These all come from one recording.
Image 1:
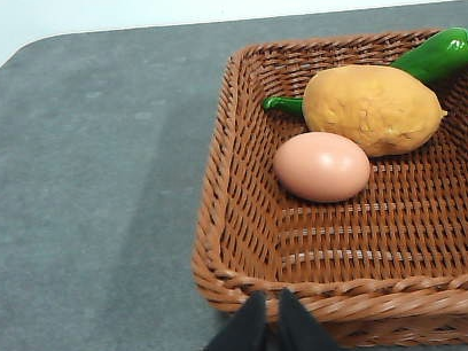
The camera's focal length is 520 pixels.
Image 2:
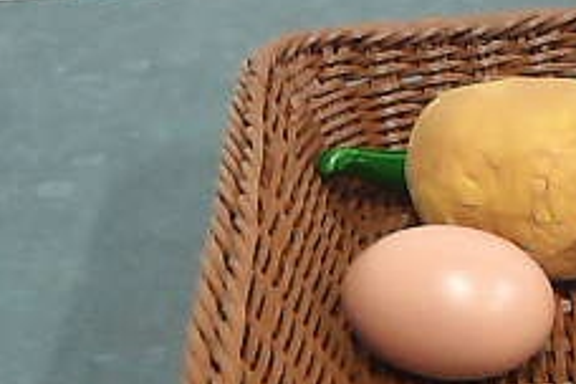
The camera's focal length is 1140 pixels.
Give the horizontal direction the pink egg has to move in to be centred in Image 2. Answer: left
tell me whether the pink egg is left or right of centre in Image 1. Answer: right
